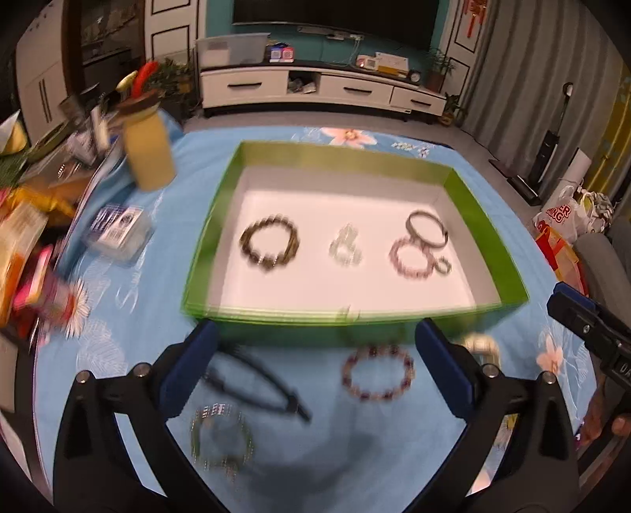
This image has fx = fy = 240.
<question>Which one is deeper in the image, the yellow bottle at 148,152 or the small card pack at 116,229? Answer in a sentence.</question>
<answer>The yellow bottle sits farther back.</answer>
<question>Which one is deeper in the image, the surface at 264,378 or the green box at 483,227? Answer in a sentence.</question>
<answer>The green box at 483,227 sits farther back.</answer>
<question>Which one is deeper in the image, the surface at 449,253 or the surface at 394,147? Answer in a sentence.</question>
<answer>The surface at 394,147 sits farther back.</answer>
<question>Which one is deeper in the image, the surface at 468,236 or the surface at 411,66? Answer in a sentence.</question>
<answer>The surface at 411,66 sits farther back.</answer>
